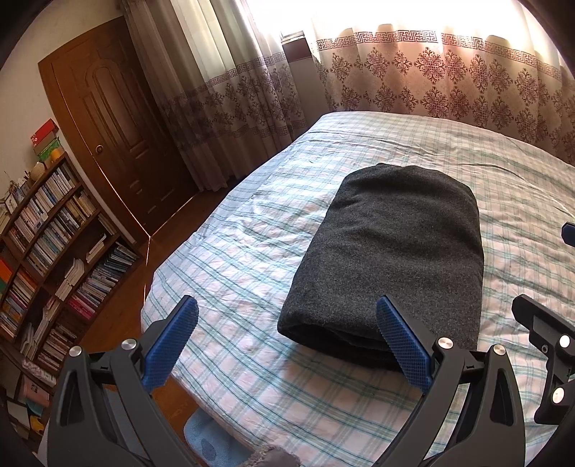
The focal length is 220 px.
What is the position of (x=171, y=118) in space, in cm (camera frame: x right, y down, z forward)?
(-89.3, -91.9, 138.5)

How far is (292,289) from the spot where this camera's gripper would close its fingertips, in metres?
0.083

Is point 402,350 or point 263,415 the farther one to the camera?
point 263,415

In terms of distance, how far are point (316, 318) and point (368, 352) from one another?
2.77 inches

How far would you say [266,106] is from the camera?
1.012 m

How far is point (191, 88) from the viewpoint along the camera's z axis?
123.3 cm

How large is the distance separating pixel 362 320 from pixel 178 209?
205.4 cm

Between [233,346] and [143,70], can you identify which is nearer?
[233,346]

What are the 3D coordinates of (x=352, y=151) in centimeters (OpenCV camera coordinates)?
(15.9, -20.2, 48.2)

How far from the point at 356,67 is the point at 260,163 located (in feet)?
2.867

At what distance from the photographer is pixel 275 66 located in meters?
0.849

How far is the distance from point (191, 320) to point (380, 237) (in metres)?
0.198

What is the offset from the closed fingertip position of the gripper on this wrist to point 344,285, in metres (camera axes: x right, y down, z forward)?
(0.051, 0.009, 0.054)

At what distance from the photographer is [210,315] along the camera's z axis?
270mm

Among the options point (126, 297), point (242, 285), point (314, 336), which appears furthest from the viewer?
point (126, 297)

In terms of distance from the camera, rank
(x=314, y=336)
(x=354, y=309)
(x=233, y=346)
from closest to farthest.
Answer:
(x=354, y=309), (x=314, y=336), (x=233, y=346)

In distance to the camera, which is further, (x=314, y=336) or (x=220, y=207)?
(x=220, y=207)

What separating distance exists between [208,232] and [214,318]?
0.288 meters

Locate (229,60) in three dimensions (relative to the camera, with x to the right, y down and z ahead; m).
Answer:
(-0.299, -0.931, 0.870)

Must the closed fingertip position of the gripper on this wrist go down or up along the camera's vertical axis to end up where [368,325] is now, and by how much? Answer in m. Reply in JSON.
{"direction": "down", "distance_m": 0.032}

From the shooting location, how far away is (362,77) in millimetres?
702

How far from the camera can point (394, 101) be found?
28.68 inches

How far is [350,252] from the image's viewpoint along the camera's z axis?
0.710 ft

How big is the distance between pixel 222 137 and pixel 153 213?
928 millimetres

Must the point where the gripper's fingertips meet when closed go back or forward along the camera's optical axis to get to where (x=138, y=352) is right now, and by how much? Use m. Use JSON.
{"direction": "back", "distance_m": 0.071}

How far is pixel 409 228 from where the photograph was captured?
0.711ft

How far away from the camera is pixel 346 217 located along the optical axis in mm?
259
